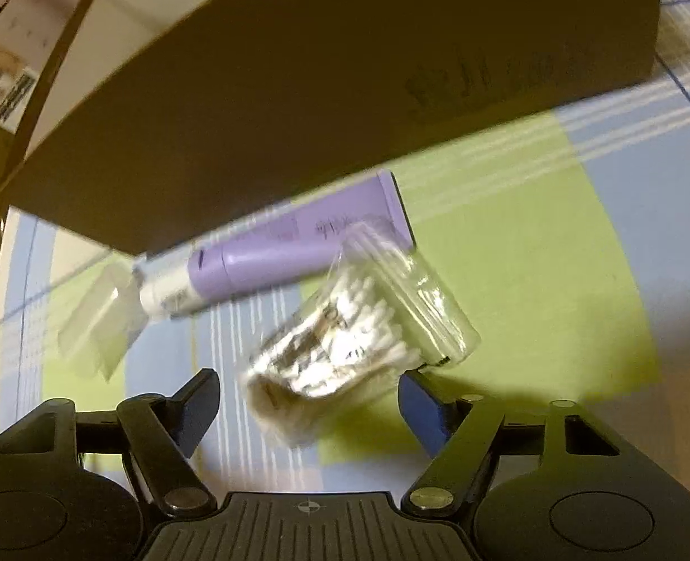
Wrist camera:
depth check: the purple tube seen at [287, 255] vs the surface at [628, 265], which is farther The purple tube seen at [287, 255].
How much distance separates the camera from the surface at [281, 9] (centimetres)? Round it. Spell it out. Eleven centimetres.
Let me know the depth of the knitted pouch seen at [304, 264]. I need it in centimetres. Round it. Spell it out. Not found.
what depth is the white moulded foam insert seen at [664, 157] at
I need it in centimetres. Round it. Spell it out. Not in view.
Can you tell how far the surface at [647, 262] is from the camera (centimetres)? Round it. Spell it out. Fourteen centimetres.
